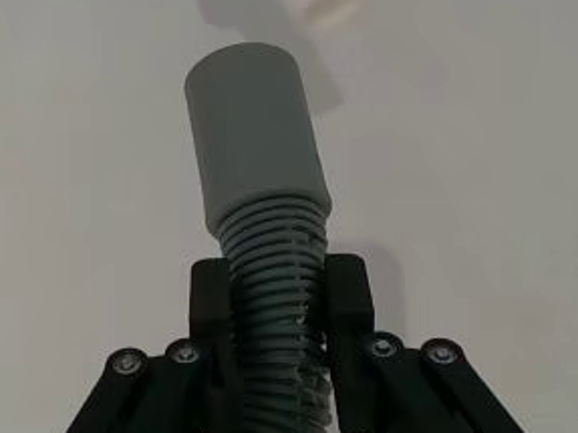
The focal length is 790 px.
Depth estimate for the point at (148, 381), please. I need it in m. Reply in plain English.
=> The point at (148, 381) is at a depth of 0.145 meters.
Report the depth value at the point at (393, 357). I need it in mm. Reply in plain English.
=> In camera coordinates, the point at (393, 357) has a depth of 149 millimeters.
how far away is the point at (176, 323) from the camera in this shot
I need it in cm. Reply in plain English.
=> From the viewpoint of this photo, the point at (176, 323) is 26.2 centimeters away.
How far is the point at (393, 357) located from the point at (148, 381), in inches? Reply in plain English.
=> The point at (393, 357) and the point at (148, 381) are 1.8 inches apart.
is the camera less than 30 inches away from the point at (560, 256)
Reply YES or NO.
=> YES
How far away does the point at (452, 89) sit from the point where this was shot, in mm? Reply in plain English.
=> In camera coordinates, the point at (452, 89) has a depth of 328 millimeters.
